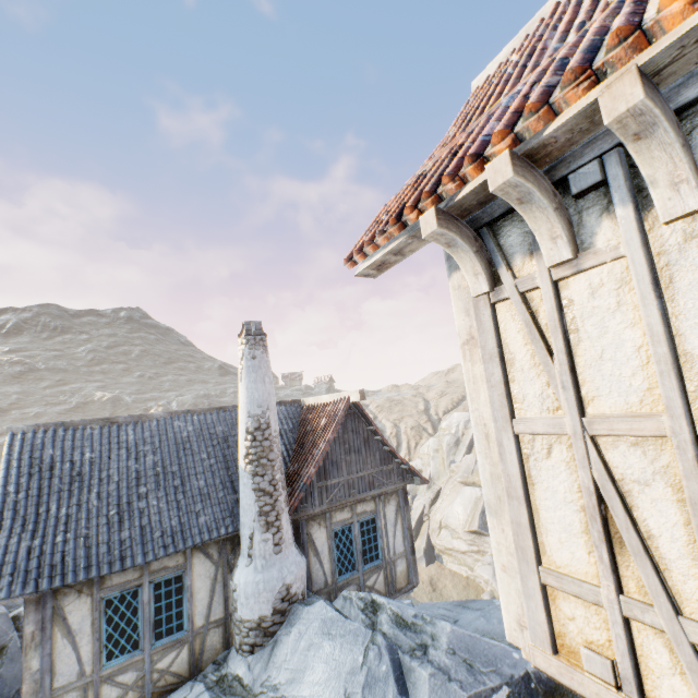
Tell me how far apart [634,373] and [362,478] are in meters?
9.24

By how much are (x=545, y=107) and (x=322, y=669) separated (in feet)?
28.1

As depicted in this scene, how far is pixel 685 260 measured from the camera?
157cm

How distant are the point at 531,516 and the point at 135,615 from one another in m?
8.89

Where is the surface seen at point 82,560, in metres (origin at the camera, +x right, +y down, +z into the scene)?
(-5.22, 4.13, 6.83)

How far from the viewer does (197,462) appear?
30.9 ft

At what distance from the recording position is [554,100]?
1591 mm

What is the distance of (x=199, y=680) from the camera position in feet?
24.4

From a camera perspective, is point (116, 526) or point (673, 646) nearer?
point (673, 646)

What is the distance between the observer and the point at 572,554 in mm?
2023

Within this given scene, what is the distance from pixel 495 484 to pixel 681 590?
1027 millimetres

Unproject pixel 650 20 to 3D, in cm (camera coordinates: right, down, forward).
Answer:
(109, -119, 127)

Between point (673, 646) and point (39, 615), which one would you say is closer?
point (673, 646)

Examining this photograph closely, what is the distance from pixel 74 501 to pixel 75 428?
2.09 metres

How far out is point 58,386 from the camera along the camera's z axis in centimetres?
6138

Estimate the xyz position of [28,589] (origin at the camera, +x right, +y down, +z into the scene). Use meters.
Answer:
(-5.74, 4.31, 6.26)

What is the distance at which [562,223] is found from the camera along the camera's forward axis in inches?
75.8

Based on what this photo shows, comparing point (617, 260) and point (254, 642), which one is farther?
point (254, 642)

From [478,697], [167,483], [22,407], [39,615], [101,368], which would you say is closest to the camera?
[478,697]

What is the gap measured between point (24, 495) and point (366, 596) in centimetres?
767

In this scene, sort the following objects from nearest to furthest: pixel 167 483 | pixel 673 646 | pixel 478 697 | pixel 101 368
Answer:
pixel 673 646 → pixel 478 697 → pixel 167 483 → pixel 101 368

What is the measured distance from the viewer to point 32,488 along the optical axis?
298 inches

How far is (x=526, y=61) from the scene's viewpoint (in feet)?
10.4
